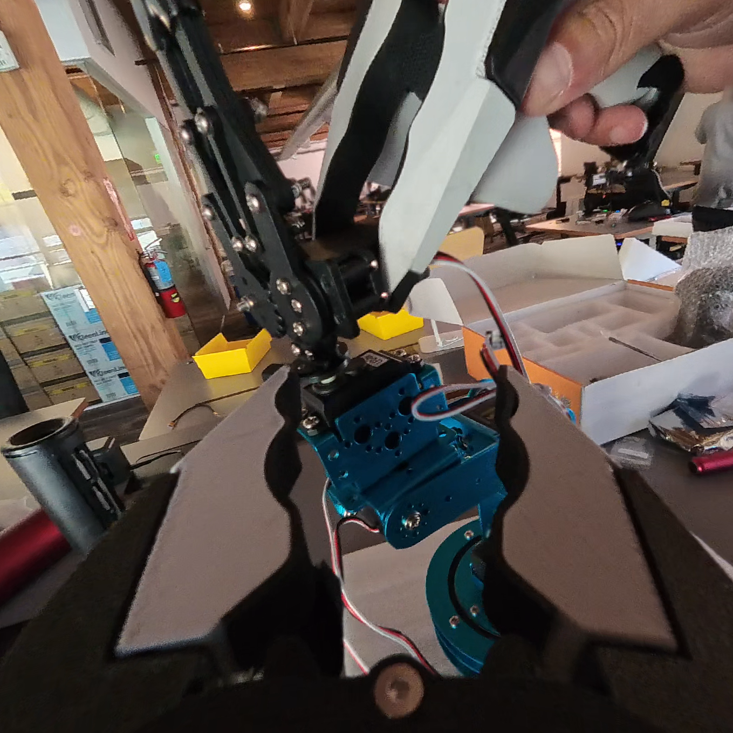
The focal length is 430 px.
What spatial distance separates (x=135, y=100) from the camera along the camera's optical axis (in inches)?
187.39

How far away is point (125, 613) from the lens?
6.4cm

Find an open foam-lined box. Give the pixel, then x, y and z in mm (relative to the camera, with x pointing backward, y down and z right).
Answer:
[616, 340], at (-532, -31, 325)

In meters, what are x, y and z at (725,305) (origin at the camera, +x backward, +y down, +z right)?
(-0.548, -0.080, 0.486)

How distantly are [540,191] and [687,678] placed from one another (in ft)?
0.478

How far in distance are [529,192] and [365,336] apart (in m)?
1.702

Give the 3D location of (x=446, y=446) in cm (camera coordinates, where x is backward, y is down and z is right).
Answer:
(-17.5, 3.4, 3.5)

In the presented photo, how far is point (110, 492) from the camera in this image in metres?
0.427

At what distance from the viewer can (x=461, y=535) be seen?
30.5 cm

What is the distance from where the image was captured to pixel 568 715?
0.043m

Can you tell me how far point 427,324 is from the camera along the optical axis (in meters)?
1.821

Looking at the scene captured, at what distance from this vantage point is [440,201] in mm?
127

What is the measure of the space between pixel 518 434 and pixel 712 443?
47.0cm

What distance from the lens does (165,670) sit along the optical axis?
5.6 cm
